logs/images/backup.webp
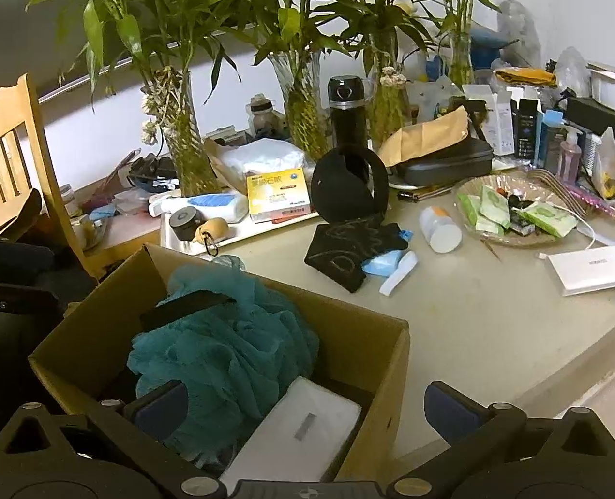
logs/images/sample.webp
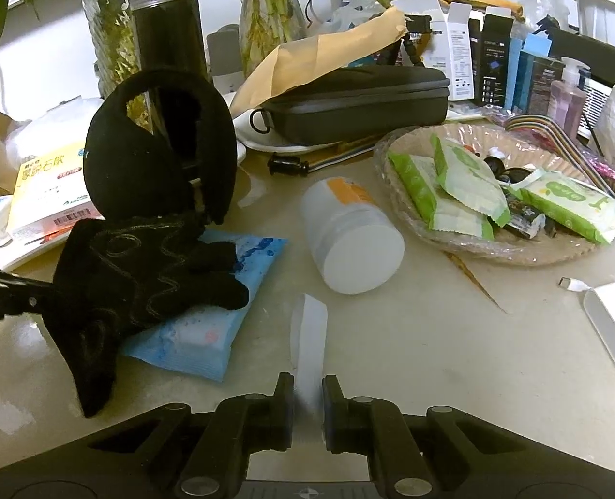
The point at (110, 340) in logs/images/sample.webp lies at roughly 18.2 cm from the camera.
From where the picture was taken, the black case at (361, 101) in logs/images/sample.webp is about 33.9 cm away.
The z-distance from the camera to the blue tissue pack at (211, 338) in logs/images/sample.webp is 18.9 cm.
